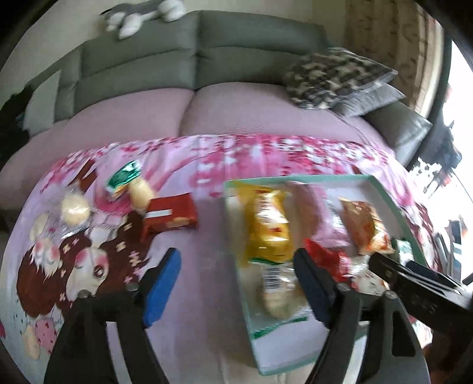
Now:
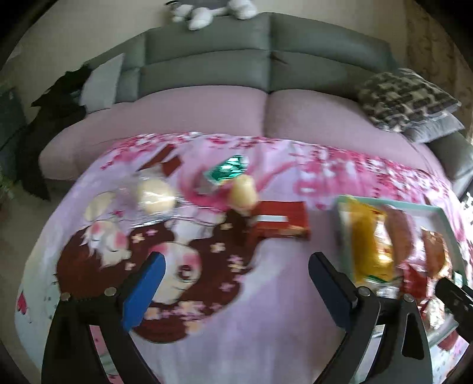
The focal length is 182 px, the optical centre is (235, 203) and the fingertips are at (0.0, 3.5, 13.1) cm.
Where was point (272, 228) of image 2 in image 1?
[157, 222]
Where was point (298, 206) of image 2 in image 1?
[184, 198]
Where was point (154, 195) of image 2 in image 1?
[70, 209]
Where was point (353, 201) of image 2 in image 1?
[239, 184]
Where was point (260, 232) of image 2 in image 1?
[148, 227]
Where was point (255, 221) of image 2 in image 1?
[144, 218]
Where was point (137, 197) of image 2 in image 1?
[60, 214]
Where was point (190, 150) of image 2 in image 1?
[105, 162]
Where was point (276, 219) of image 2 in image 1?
[162, 214]
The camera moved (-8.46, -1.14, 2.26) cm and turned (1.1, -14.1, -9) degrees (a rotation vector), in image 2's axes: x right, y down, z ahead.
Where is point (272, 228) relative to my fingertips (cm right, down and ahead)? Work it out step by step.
Same point in image 1: (157, 222)
Lens distortion: too large to triangulate
Depth ≈ 19.8 cm
Right of the camera = (x - centre x) · depth / focal length = (272 - 235) · 19.8 / 182 = 4.0 cm
Down from the camera = (y - centre y) · depth / focal length = (228 - 203) · 19.8 / 182 = 2.7 cm
From the fingertips = (right, down, depth) - fingertips = (4.0, 2.7, 19.8) - (0.0, 3.5, 13.1) = (4.0, -0.8, 6.7) cm
Is that point where the fingertips would close? no
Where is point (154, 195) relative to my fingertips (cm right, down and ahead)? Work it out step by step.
Same point in image 1: (70, 209)
Lens distortion: too large to triangulate
Depth ≈ 20.8 cm
Right of the camera ≈ -10.0 cm
Down from the camera ≈ -1.0 cm
From the fingertips = (right, down, depth) - fingertips = (-10.0, -1.0, 20.8) - (0.0, 3.5, 13.1) = (-10.0, -4.5, 7.7) cm
Is that point where the fingertips would close? no
